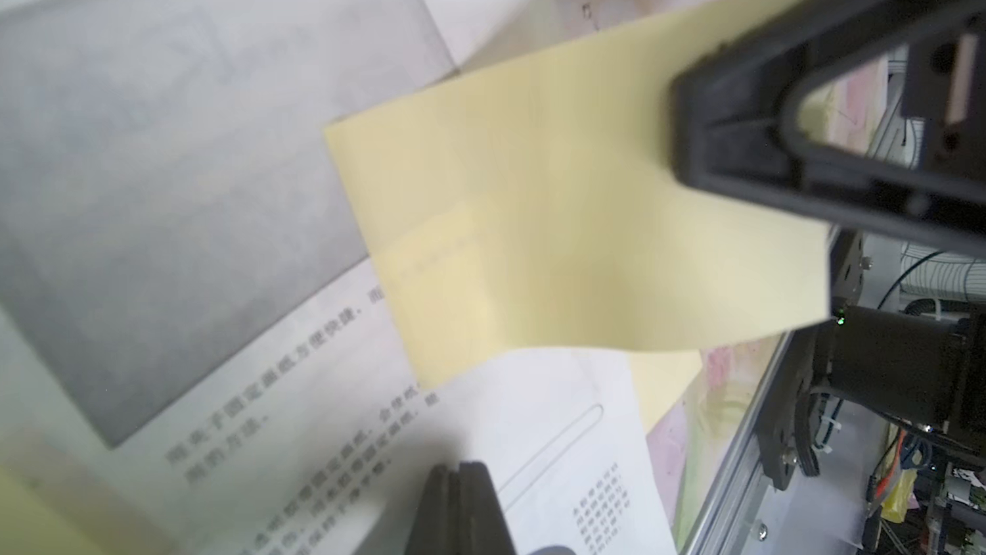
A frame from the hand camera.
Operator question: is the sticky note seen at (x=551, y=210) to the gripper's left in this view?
No

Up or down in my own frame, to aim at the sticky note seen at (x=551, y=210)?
Up

